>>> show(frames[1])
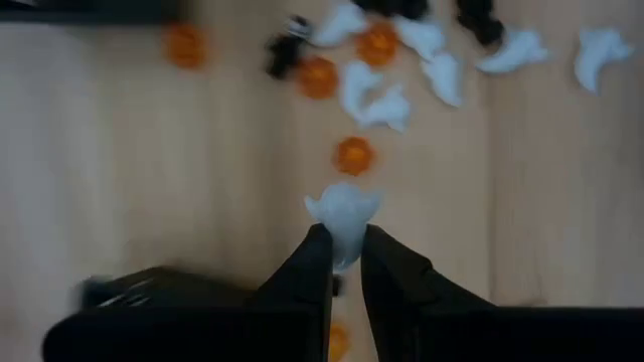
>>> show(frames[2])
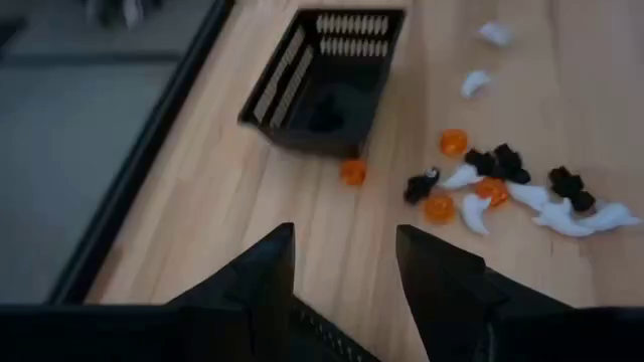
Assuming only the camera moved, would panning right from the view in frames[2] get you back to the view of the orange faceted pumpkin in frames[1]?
yes
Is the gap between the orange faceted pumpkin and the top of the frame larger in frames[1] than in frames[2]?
no
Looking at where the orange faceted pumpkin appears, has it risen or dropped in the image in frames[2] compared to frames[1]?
dropped
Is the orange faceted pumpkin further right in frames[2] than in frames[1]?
yes
